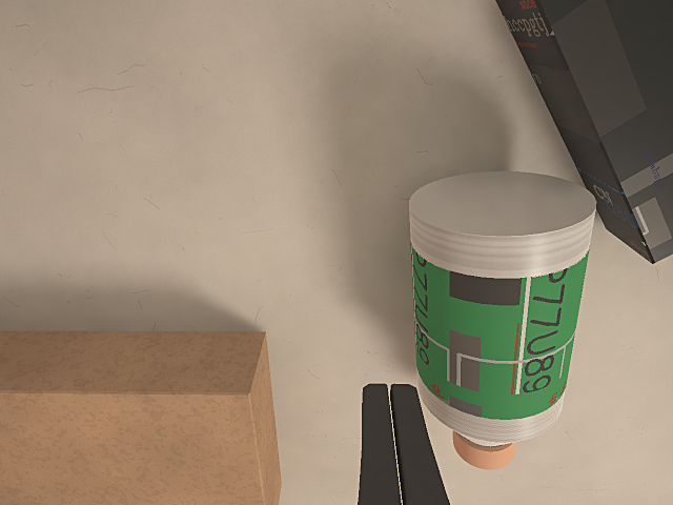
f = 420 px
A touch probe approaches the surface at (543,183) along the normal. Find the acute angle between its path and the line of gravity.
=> 90°
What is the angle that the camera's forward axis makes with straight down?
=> 28°
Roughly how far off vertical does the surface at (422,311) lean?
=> 17°
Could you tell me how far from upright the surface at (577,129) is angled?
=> 0°
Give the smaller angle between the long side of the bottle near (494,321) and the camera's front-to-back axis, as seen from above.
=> 9°
